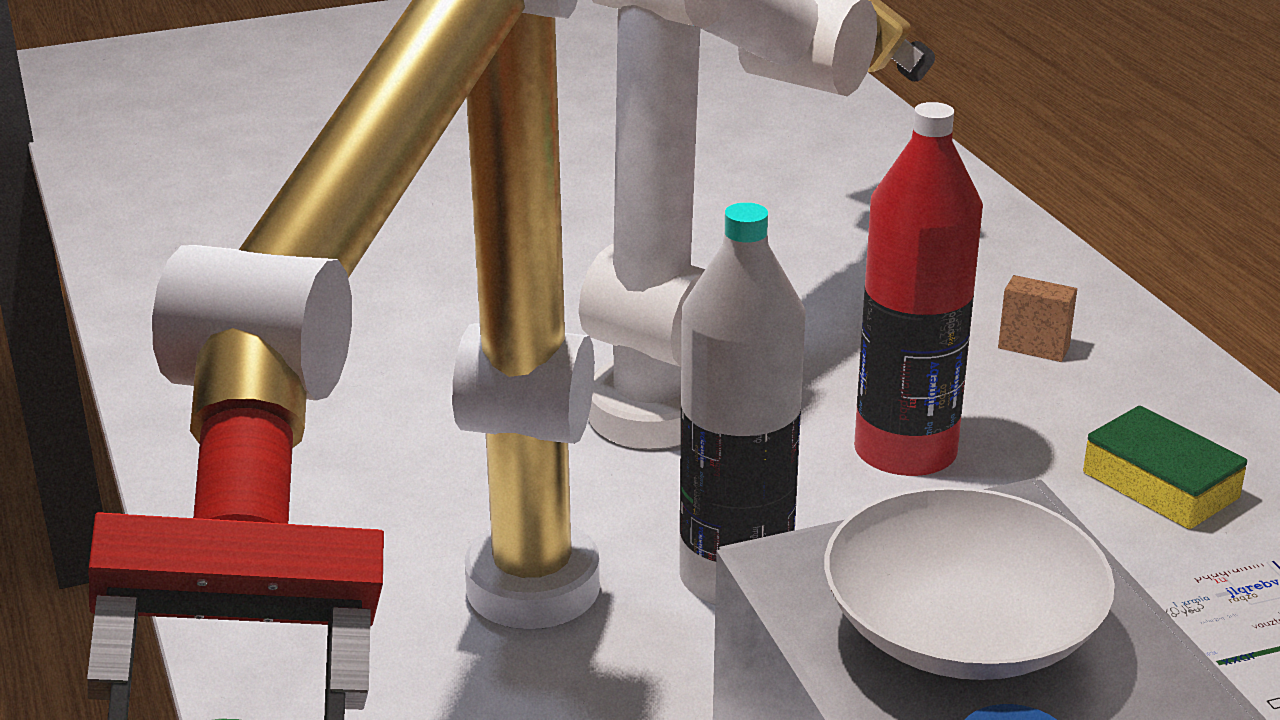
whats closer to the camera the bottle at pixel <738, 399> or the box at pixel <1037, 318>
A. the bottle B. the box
A

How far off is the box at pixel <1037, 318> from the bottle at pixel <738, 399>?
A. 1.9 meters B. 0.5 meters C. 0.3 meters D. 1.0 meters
B

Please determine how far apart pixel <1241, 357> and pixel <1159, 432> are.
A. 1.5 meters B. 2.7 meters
A

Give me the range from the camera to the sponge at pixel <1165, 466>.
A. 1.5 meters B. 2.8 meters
A

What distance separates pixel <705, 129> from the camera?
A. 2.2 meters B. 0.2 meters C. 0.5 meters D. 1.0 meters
A

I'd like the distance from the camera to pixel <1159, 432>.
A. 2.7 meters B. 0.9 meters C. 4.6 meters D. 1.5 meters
D

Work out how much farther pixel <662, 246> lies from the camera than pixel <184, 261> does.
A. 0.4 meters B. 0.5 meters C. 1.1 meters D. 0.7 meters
B

